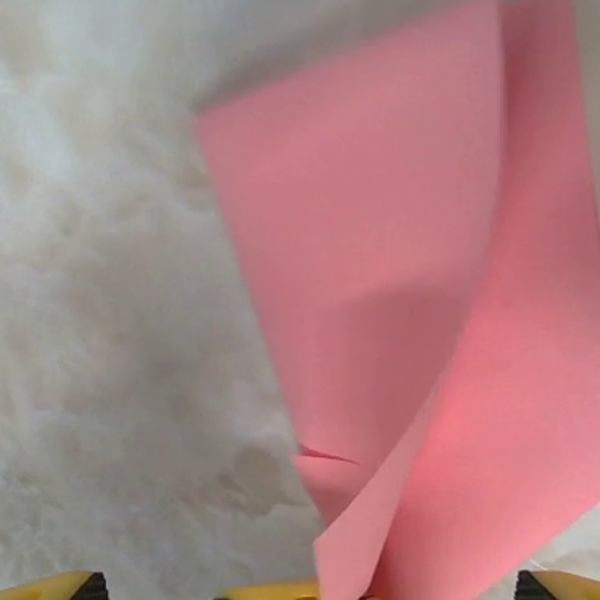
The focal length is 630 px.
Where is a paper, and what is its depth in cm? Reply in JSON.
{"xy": [406, 184], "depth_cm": 13.7}
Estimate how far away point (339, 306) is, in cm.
16.5
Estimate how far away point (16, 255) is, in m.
0.263
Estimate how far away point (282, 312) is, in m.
0.179
